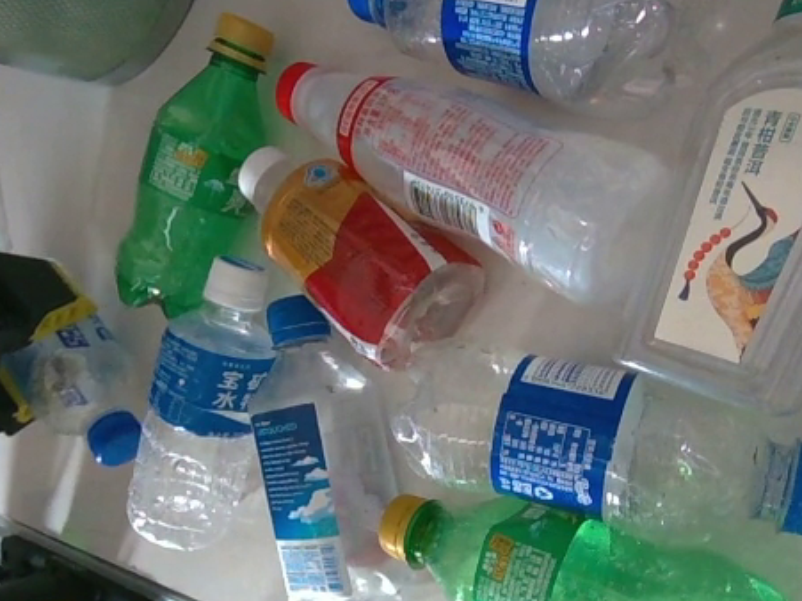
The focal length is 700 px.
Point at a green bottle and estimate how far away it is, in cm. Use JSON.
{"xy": [192, 210], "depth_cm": 36.6}
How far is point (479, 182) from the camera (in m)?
0.254
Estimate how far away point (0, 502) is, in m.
0.620
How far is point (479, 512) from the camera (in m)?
0.286
